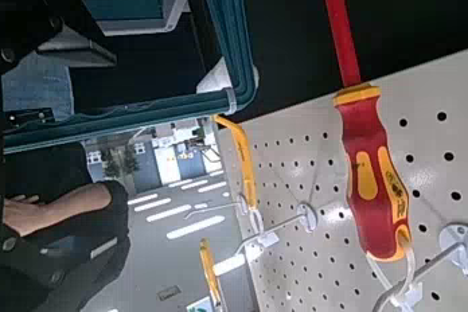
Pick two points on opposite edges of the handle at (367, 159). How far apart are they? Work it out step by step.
True size ≈ 9.7 cm
Edges: (348, 89), (394, 259)
Size in the image = √((394 - 348)² + (259 - 89)²) = 176 px
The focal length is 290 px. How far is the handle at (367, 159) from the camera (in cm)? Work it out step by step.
Distance = focal length × true size / size in the image = 290 × 9.7 / 176 = 16.0 cm
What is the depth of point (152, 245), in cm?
353.5
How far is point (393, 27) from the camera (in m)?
0.235
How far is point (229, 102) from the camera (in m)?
0.176
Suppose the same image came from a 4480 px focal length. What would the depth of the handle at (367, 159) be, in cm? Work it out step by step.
Distance = focal length × true size / size in the image = 4480 × 9.7 / 176 = 246.9 cm
